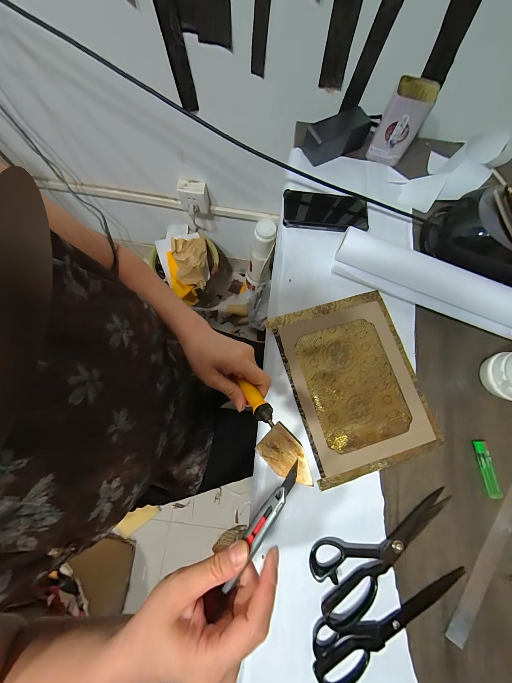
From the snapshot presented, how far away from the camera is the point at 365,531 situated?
1.194 ft

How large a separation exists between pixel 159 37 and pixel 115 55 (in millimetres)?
132

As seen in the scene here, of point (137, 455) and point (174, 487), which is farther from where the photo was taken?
point (174, 487)

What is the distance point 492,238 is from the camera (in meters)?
0.407

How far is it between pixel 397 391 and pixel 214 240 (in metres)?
0.919

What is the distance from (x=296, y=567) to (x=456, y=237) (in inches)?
23.29

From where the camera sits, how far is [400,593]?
0.352m

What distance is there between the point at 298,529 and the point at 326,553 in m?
0.047

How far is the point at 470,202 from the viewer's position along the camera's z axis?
1.431 feet

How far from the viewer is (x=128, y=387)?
26.3 centimetres

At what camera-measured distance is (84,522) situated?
0.700ft

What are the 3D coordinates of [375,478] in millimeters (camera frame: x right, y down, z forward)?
(185, 212, 382)

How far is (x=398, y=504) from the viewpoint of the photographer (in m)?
0.378

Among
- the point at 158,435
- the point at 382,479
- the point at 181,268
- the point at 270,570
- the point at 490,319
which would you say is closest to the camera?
the point at 270,570

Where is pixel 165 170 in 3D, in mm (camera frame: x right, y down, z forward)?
(-278, -526, 760)

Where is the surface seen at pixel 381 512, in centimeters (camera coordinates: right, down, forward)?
(18.8, 25.6, 37.0)

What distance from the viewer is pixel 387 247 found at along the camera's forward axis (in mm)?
436

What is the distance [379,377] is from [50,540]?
44.8cm

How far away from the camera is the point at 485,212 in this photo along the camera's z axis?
0.403 m

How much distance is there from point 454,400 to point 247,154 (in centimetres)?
73.3

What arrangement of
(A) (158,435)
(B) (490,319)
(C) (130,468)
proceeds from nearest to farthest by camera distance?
1. (C) (130,468)
2. (A) (158,435)
3. (B) (490,319)

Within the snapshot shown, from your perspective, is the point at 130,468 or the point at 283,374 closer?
the point at 130,468

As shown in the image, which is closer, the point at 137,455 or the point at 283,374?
the point at 137,455
